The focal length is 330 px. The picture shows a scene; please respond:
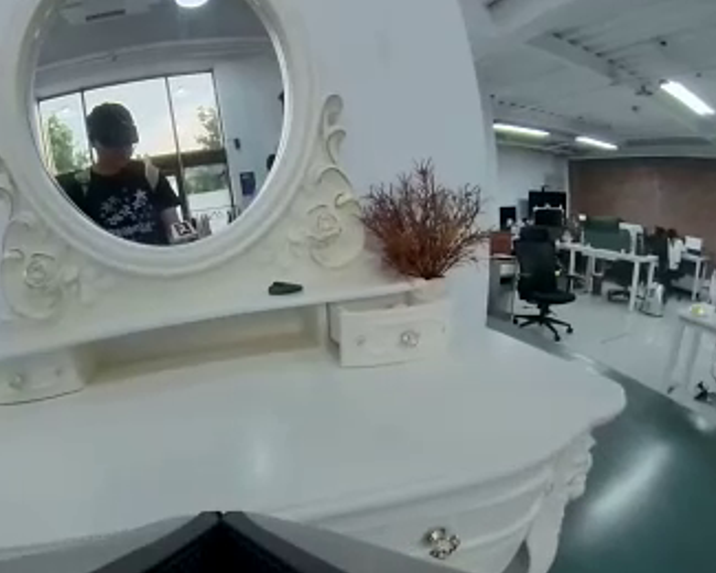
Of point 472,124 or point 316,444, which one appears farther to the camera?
point 472,124

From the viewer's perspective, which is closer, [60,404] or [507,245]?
[60,404]

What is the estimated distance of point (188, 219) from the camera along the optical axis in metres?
0.535

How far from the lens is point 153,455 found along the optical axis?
0.253m

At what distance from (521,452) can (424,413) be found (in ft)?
0.345

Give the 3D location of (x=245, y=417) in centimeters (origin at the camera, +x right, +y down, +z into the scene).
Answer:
(-11.7, 14.3, 33.2)

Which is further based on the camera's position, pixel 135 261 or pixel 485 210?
pixel 485 210

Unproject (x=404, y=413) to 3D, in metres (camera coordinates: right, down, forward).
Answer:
(0.055, 0.132, 0.355)

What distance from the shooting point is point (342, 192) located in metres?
0.613

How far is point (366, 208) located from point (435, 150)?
0.699 feet

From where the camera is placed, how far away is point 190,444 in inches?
10.91

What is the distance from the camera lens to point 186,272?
0.498m

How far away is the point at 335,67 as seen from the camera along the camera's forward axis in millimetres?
586

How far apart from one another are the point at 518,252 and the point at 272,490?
3794mm

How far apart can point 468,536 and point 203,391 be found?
354mm

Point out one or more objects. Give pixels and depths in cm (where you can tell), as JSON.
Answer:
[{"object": "oval mirror", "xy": [155, 95]}, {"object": "reddish dried sprig", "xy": [424, 223], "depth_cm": 58.3}, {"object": "drawer", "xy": [399, 523], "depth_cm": 25.8}, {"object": "small round knob", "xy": [437, 543], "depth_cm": 28.3}]

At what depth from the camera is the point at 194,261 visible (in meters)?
0.501

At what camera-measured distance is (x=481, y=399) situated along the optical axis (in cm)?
38.6
